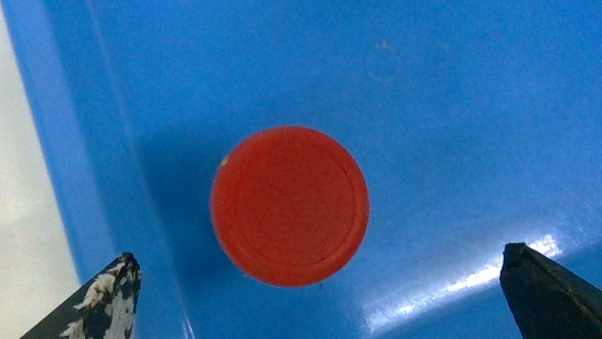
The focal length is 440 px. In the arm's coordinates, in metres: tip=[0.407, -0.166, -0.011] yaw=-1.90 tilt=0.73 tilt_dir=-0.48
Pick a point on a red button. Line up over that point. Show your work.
Red button: pixel (288, 206)
Going straight down, the gripper lands at: (322, 267)
Gap right in the picture ≈ -0.008 m
Gap up in the picture ≈ 0.015 m
Picture right, in the arm's axes = (cos(yaw), sin(yaw)) = (cos(-1.90), sin(-1.90)) = (-0.323, -0.946)
Picture up, in the arm's axes = (-sin(yaw), cos(yaw)) = (0.946, -0.323)
Move = gap right × picture right + gap up × picture up = -0.008 × (-0.323, -0.946) + 0.015 × (0.946, -0.323) = (0.017, 0.003) m
Target = tip + move = (0.407, -0.166) + (0.017, 0.003) = (0.424, -0.163) m
Distance to move = √(0.017² + 0.003²) = 0.017 m
Lined up to begin with (within 0.02 m)? 0.017 < 0.02, so yes
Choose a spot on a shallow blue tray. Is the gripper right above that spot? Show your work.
Shallow blue tray: pixel (474, 91)
Going straight down, the gripper lands at: (322, 267)
Gap right in the picture ≈ 0.089 m
Gap up in the picture ≈ 0.074 m
Picture right, in the arm's axes = (cos(yaw), sin(yaw)) = (cos(-1.90), sin(-1.90)) = (-0.323, -0.946)
Picture up, in the arm's axes = (-sin(yaw), cos(yaw)) = (0.946, -0.323)
Move = gap right × picture right + gap up × picture up = 0.089 × (-0.323, -0.946) + 0.074 × (0.946, -0.323) = (0.041, -0.108) m
Target = tip + move = (0.407, -0.166) + (0.041, -0.108) = (0.448, -0.274) m
Distance to move = √(0.041² + (-0.108)²) = 0.116 m
Lined up (within 0.02 m)? 0.116 ≥ 0.02, so no
